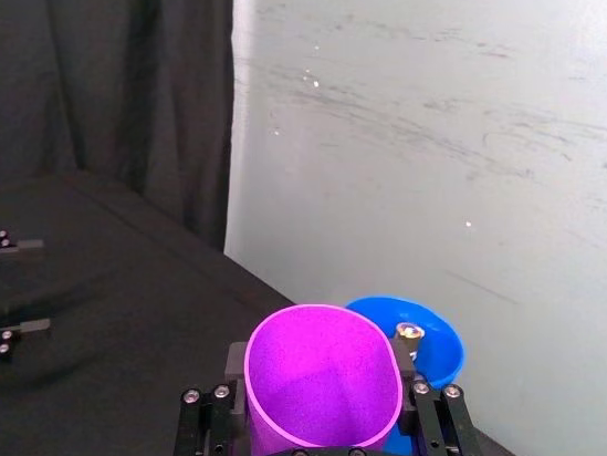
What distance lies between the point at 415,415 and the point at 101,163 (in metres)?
0.80

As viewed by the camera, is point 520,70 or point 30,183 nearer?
point 520,70

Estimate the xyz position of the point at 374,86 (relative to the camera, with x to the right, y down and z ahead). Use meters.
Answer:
(0.111, -0.223, 0.686)

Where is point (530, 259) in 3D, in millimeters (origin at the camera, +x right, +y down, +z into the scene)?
(312, 43, 612)

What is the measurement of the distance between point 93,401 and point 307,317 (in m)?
0.29

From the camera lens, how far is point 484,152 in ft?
1.99

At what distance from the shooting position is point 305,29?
739 mm

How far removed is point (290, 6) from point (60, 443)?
71.0 centimetres

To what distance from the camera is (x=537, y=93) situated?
541mm

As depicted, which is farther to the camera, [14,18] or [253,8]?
[253,8]

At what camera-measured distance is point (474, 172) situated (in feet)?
2.05

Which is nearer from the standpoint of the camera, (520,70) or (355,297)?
(520,70)

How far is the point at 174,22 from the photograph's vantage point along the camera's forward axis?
0.75m

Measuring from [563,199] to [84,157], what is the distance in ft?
2.50

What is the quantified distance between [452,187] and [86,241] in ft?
1.73

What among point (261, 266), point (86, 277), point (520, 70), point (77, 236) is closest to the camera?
point (86, 277)

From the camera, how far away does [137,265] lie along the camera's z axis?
1.789ft

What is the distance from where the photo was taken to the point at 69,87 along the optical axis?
2.279 feet

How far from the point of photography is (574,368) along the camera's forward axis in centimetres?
62.0

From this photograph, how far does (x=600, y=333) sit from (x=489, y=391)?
0.688 ft

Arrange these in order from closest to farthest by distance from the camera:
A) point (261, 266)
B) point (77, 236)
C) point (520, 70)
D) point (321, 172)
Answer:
point (520, 70), point (77, 236), point (321, 172), point (261, 266)

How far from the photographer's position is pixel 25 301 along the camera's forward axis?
0.46 meters

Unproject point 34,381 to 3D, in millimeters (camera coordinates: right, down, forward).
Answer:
(-237, 136, 375)
